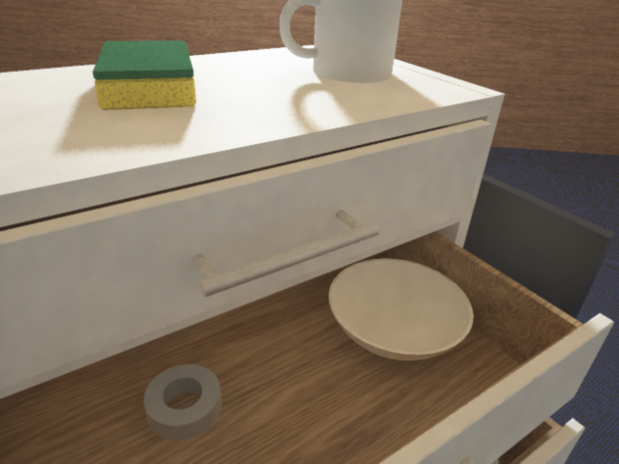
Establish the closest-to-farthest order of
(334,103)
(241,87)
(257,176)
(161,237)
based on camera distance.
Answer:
1. (161,237)
2. (257,176)
3. (334,103)
4. (241,87)

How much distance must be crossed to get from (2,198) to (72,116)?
0.384 feet

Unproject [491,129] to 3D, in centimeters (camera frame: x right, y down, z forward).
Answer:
(17.4, -9.8, 44.7)

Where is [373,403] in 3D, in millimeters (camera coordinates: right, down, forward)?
(56, 151, 410)

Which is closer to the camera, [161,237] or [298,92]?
[161,237]

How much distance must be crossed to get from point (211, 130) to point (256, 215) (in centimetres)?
6.6

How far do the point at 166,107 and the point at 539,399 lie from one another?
1.188ft

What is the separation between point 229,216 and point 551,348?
0.256 m

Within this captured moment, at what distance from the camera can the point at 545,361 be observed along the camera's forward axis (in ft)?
1.109

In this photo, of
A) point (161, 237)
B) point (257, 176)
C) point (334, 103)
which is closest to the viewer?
point (161, 237)

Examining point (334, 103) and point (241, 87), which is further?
point (241, 87)

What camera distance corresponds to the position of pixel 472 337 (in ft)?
1.589

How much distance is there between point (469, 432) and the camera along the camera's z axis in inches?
11.69

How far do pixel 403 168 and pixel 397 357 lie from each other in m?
0.167

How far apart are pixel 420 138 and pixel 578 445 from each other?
1385 mm

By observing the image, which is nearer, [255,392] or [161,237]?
[161,237]

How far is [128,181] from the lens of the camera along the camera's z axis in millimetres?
268

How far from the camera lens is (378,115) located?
36.5cm

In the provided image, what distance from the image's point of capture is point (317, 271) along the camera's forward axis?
0.402 m

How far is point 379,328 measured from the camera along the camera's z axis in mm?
484

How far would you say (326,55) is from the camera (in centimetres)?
44.1

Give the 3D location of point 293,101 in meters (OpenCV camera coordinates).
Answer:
(-0.013, -0.107, 0.384)

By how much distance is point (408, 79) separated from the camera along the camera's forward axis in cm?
46.1
